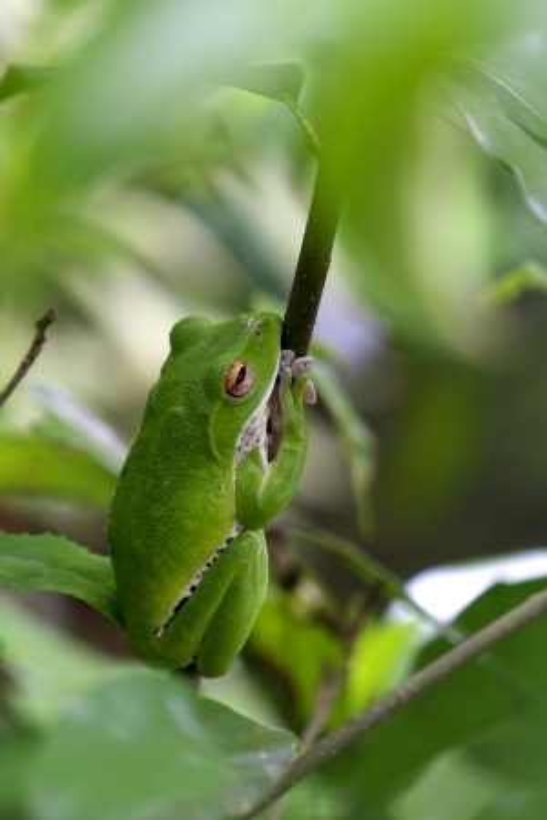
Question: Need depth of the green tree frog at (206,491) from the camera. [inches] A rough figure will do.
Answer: I'd estimate 8 inches.

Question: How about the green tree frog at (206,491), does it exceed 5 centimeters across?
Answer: No.

